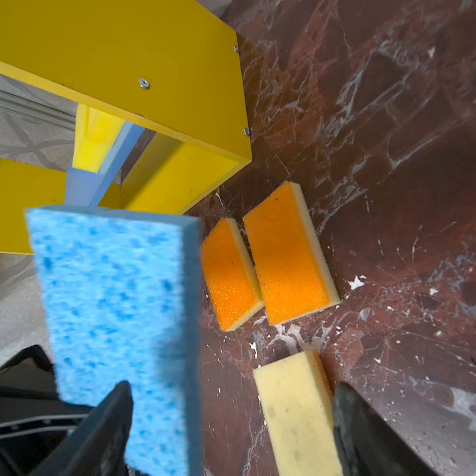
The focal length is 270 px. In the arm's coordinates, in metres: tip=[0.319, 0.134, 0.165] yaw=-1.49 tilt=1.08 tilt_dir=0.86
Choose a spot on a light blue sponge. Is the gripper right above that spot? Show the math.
Light blue sponge: at (118, 265)
Spot straight below the gripper: (404, 346)
Gap right in the picture ≈ -0.022 m
Gap up in the picture ≈ 0.043 m
Picture right, in the arm's axes = (cos(yaw), sin(yaw)) = (cos(-1.49), sin(-1.49)) = (0.081, -0.997)
Picture up, in the arm's axes = (-sin(yaw), cos(yaw)) = (0.997, 0.081)
Move = gap right * picture right + gap up * picture up = -0.022 * (0.081, -0.997) + 0.043 * (0.997, 0.081) = (0.041, 0.025) m
Goal = tip + move = (0.319, 0.134) + (0.041, 0.025) = (0.360, 0.159) m
Length of the move = sqrt(0.041^2 + 0.025^2) = 0.048 m
Lined up (within 0.02 m)? 0.048 >= 0.02, so no
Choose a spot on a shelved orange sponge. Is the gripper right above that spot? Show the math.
Shelved orange sponge: at (298, 286)
Spot straight below the gripper: (404, 346)
Gap right in the picture ≈ -0.071 m
Gap up in the picture ≈ 0.042 m
Picture right, in the arm's axes = (cos(yaw), sin(yaw)) = (cos(-1.49), sin(-1.49)) = (0.081, -0.997)
Picture up, in the arm's axes = (-sin(yaw), cos(yaw)) = (0.997, 0.081)
Move = gap right * picture right + gap up * picture up = -0.071 * (0.081, -0.997) + 0.042 * (0.997, 0.081) = (0.036, 0.074) m
Goal = tip + move = (0.319, 0.134) + (0.036, 0.074) = (0.355, 0.208) m
Length of the move = sqrt(0.036^2 + 0.074^2) = 0.082 m
Lined up (within 0.02 m)? 0.082 >= 0.02, so no
